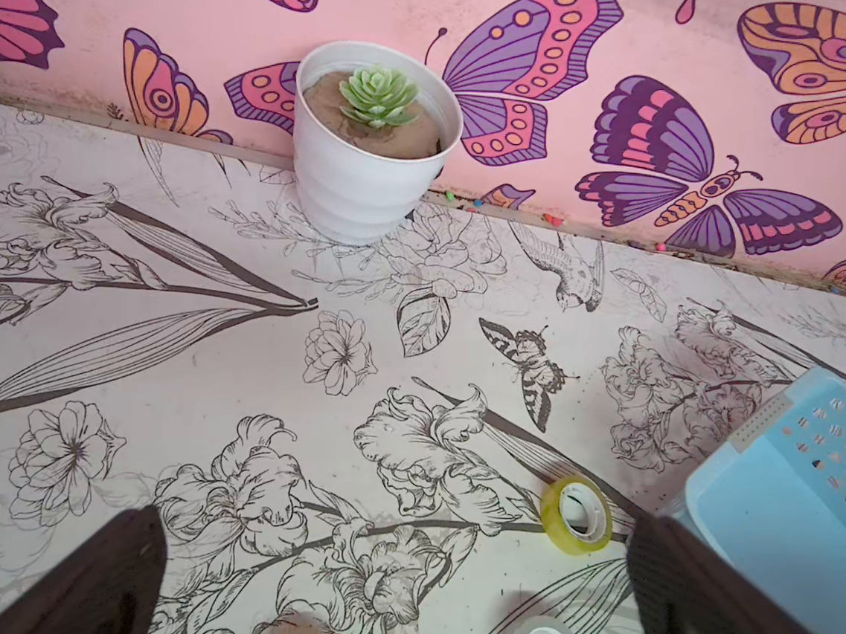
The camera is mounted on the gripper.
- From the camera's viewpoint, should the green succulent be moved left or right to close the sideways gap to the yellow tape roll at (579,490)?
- Right
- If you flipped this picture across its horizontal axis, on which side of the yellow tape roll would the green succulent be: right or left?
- Left
